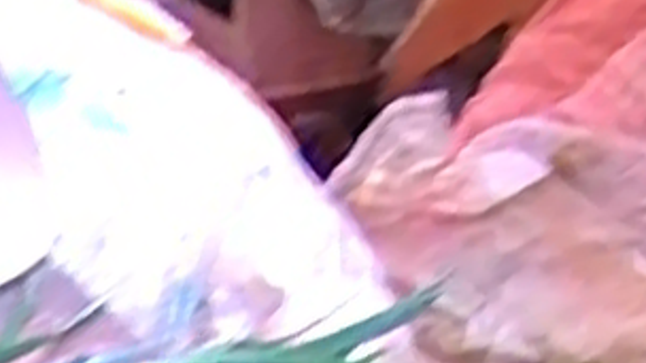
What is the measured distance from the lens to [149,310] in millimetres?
1081

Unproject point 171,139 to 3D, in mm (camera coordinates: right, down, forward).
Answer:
(-120, -33, 1169)

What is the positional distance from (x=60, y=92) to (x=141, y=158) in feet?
0.308

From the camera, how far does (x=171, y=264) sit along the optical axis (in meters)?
1.105

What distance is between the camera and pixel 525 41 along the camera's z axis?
1821mm

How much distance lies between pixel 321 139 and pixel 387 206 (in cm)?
75.3

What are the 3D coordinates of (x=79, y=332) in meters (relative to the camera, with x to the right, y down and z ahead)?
(-0.150, 0.093, 0.910)

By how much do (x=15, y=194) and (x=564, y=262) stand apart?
51.8 centimetres

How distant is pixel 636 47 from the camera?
1.521 meters

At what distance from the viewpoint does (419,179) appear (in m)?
1.456

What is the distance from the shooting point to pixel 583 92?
1.598m

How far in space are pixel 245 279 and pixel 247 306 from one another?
2.6 centimetres

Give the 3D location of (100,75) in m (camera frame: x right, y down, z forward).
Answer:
(-0.182, -0.087, 1.217)

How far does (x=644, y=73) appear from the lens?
1.508m

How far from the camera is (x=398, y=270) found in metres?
1.514

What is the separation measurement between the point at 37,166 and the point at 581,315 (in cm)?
52.2

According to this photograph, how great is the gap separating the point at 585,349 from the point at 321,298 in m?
0.347

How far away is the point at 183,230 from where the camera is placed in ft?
3.652
